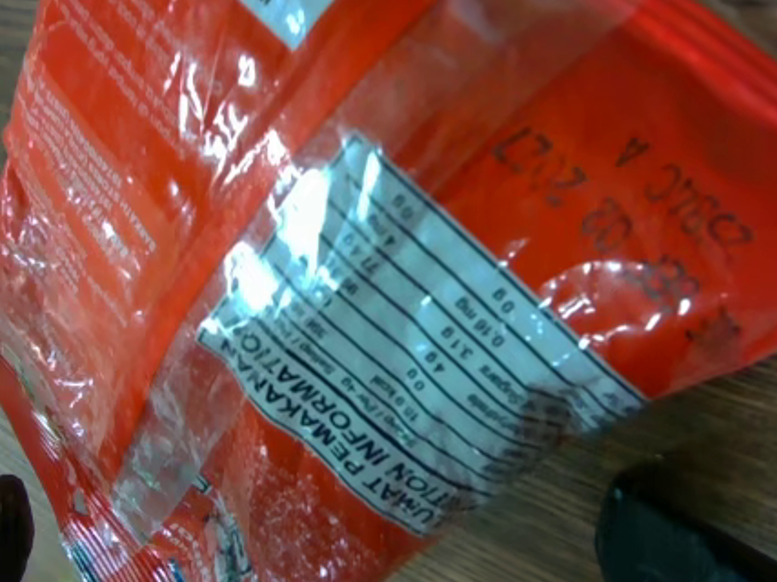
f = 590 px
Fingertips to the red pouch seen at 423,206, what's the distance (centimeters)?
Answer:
About 5.8 cm.
